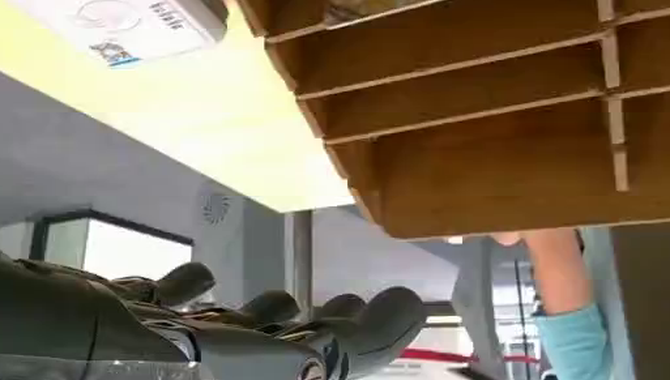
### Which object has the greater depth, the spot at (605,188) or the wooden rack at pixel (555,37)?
The spot at (605,188).

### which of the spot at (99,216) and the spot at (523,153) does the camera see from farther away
The spot at (99,216).

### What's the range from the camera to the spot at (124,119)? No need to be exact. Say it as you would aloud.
Four hundred fifty-seven millimetres.

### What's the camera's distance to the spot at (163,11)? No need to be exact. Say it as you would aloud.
Two hundred seventy-three millimetres.

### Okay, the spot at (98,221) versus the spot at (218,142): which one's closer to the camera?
The spot at (218,142).

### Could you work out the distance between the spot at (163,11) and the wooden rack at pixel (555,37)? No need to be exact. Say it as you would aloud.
One hundred eighty-five millimetres.

